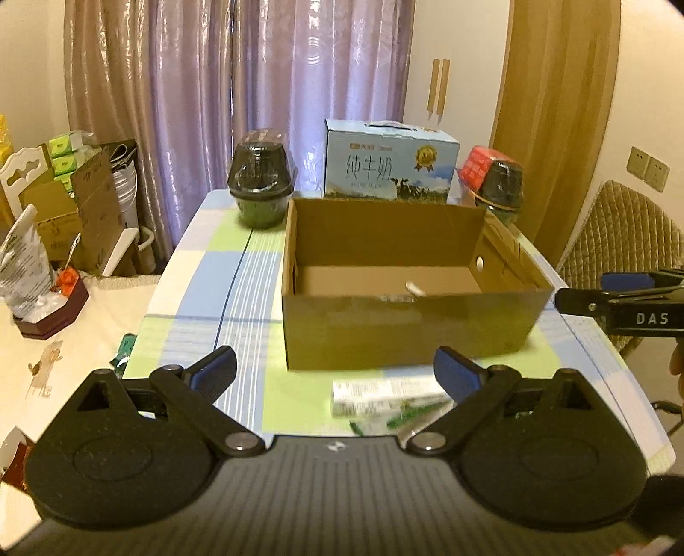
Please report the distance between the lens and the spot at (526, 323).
37.3 centimetres
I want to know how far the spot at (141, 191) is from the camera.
143.3 centimetres
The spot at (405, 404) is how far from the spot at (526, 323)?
20.1 centimetres
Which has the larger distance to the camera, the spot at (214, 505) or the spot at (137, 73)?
the spot at (137, 73)
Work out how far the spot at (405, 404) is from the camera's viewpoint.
32.7 centimetres
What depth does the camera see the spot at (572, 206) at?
92.8 centimetres
